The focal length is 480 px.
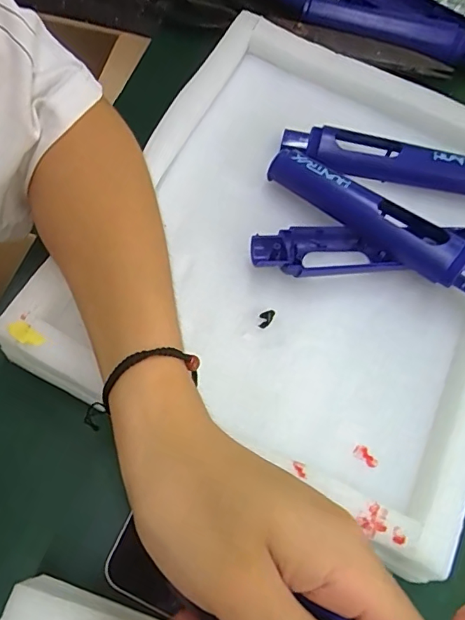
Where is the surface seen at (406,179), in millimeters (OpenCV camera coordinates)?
(135, -101, 392)

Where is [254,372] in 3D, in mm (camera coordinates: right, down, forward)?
(14, 41, 319)

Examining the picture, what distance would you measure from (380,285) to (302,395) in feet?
0.325

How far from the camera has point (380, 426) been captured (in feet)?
1.013

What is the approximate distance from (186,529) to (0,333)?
176 millimetres

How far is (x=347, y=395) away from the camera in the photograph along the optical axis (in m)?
0.317

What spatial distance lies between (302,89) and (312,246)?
0.172m

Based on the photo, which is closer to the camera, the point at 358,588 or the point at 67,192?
the point at 358,588

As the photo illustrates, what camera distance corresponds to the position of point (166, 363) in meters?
0.212

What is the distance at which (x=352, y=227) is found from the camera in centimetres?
35.3

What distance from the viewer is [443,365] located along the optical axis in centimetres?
32.0

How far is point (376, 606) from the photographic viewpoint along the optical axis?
0.543 ft

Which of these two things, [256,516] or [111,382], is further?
[111,382]

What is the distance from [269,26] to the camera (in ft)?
1.418

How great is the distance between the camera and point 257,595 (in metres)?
0.157

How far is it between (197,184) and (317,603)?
295 mm

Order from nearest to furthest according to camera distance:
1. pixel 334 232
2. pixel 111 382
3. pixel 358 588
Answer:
pixel 358 588
pixel 111 382
pixel 334 232

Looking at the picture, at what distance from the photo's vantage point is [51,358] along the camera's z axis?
271 mm

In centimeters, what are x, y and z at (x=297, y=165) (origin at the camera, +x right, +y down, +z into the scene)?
(4.7, -10.6, 36.2)

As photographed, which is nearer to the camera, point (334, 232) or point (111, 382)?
point (111, 382)

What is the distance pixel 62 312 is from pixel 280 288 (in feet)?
0.493

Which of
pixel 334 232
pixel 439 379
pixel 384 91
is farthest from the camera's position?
pixel 384 91

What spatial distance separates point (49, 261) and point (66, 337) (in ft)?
0.165
